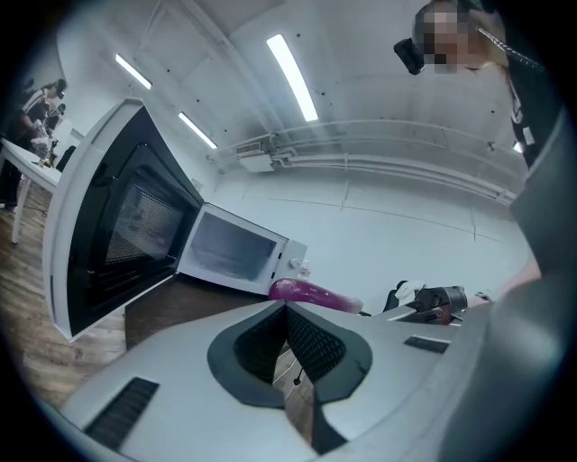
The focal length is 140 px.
Which is farther away in this picture, the surface at <265, 163> or the surface at <171, 269>?
[A] the surface at <265, 163>
[B] the surface at <171, 269>
-> A
Camera-to-surface at <170, 177> range?
[A] 0.16 m
[B] 0.08 m
[C] 0.34 m
-> A
Estimate the camera's range to the surface at <262, 221>.
[A] 1.78 m
[B] 4.80 m
[C] 2.92 m
-> C
If you measured straight from the surface at <330, 136> to the surface at <265, 163> with a ruler, what would you get?
[A] 2.32 m
[B] 1.59 m
-> B
Report the depth value at the surface at <197, 140>.
[A] 4.88 m
[B] 3.04 m
-> B
Work out how far the surface at <408, 294> is from the camera's viewpoint.
[A] 0.53 m
[B] 1.15 m
[C] 2.53 m
[D] 5.56 m
-> B
